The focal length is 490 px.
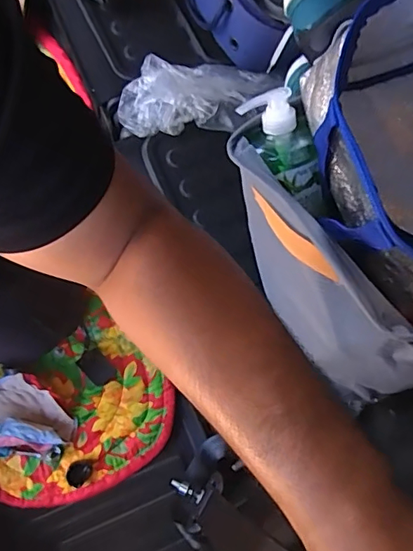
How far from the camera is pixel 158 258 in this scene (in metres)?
0.319

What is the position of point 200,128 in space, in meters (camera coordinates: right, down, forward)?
(-0.010, -0.211, 0.710)

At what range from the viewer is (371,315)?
45.3cm

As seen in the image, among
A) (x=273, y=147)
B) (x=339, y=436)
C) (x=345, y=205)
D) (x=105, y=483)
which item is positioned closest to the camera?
(x=339, y=436)

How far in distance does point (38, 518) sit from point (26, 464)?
0.078 meters

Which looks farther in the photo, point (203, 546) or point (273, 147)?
point (203, 546)

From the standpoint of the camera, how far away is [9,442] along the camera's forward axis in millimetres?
720

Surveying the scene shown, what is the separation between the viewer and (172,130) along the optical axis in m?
0.710

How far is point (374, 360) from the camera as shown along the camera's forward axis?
0.530m

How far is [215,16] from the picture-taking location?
723 mm

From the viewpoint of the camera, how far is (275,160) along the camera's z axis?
1.831 feet

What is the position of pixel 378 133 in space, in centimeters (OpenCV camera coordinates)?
(18.2, -15.2, 54.4)

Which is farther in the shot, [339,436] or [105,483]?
[105,483]

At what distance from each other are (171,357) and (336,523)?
0.125m

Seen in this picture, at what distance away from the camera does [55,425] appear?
29.38 inches

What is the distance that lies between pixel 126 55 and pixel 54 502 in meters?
0.692

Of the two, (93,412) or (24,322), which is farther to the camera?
(93,412)

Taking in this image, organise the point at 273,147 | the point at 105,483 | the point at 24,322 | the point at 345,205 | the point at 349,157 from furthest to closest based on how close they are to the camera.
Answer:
the point at 105,483, the point at 24,322, the point at 273,147, the point at 345,205, the point at 349,157

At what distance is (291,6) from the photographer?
645mm

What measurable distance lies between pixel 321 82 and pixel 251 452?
381 mm

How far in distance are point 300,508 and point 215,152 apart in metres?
0.545

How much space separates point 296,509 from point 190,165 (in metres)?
0.545

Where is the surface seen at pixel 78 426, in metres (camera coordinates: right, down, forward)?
(-0.203, 0.238, 0.763)
